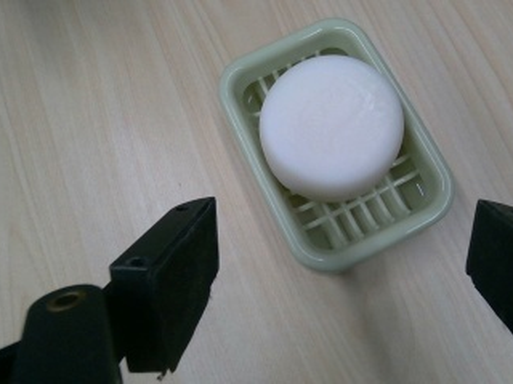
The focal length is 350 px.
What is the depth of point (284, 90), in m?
0.156
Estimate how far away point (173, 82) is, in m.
0.221
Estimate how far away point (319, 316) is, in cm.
18.5
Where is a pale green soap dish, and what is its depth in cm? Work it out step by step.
Location: (335, 232)
Edges: (284, 38), (388, 246)
Size in the image = √((388 − 284)² + (246 − 38)²) = 233 px
True size ≈ 11.9 cm
Distance from the camera = focal length × true size ÷ size in the image = 350 × 11.9 ÷ 233 = 17.9 cm
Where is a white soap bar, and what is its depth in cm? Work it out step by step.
Location: (331, 116)
Edges: (331, 56), (331, 200)
Size in the image = 200 − 56 = 144 px
True size ≈ 6.5 cm
Distance from the camera = focal length × true size ÷ size in the image = 350 × 6.5 ÷ 144 = 15.8 cm
